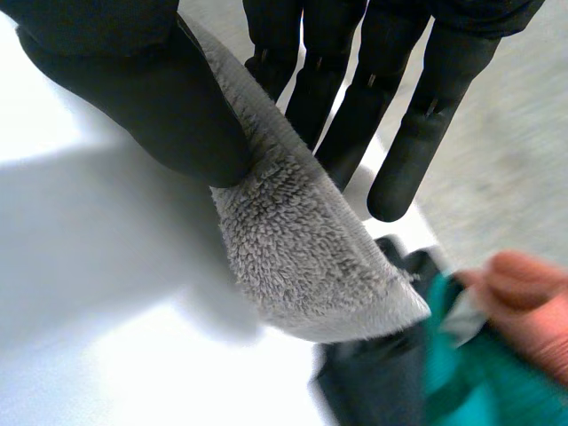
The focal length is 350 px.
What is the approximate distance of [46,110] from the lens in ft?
0.52

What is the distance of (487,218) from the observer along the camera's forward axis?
1.720ft

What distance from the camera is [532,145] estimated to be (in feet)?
1.60

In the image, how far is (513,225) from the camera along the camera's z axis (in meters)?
0.52

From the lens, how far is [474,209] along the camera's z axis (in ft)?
1.71

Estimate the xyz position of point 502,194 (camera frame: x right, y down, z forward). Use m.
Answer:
(0.327, -0.023, 0.512)

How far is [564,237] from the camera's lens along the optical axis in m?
0.50

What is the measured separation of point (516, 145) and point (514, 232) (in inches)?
5.04

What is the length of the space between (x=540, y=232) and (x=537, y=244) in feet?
0.06

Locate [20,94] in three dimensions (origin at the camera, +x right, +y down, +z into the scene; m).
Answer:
(-0.115, -0.051, 0.153)

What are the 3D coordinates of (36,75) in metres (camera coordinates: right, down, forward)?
(-0.113, -0.062, 0.160)

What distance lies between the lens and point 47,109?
0.16 metres

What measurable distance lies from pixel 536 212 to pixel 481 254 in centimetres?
9.6

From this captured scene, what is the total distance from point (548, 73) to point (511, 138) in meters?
0.09

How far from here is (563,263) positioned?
1.653 feet

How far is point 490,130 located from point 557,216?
0.512 ft

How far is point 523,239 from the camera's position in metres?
0.52

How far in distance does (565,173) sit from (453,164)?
0.477ft
